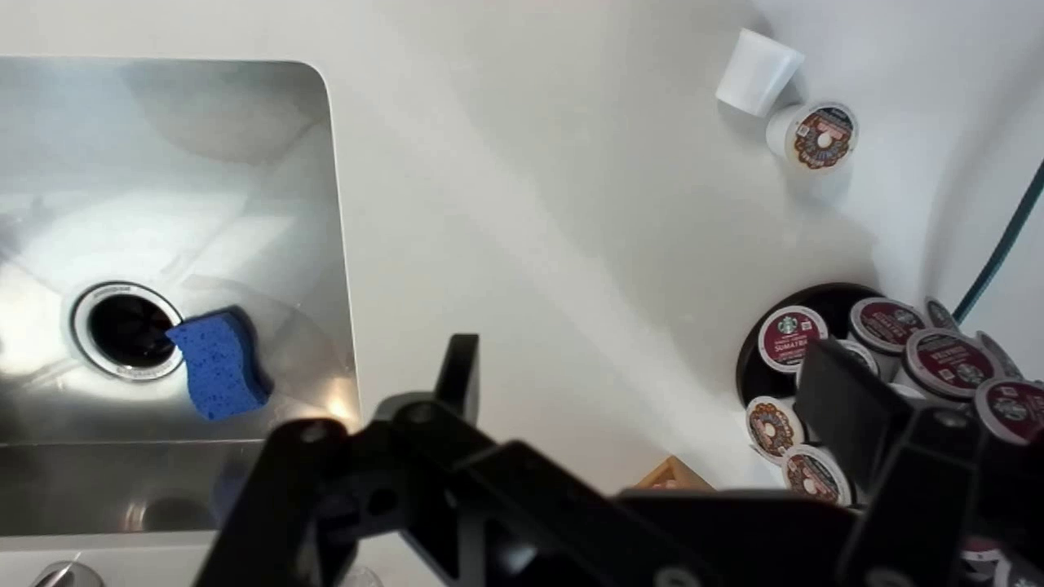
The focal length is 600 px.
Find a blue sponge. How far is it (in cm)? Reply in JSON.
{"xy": [218, 368], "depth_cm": 50.2}
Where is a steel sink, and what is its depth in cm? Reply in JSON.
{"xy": [245, 180], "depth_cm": 44.3}
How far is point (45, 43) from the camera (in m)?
0.389
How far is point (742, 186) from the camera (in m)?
0.451
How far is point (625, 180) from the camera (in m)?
0.444
